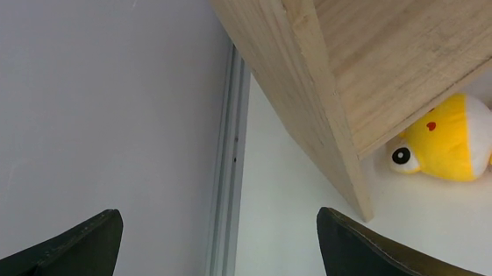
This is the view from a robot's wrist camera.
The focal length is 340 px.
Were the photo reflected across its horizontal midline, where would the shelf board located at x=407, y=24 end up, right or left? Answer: right
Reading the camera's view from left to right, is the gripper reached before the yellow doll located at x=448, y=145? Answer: yes
